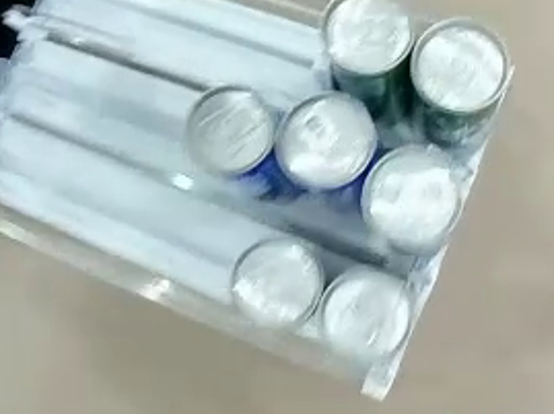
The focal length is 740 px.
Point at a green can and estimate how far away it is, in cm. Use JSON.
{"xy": [367, 29], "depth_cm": 38.8}
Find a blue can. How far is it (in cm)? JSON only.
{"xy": [229, 122], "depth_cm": 40.5}
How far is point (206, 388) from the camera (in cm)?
53.4
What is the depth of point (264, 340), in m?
0.528
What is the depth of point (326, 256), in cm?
51.5
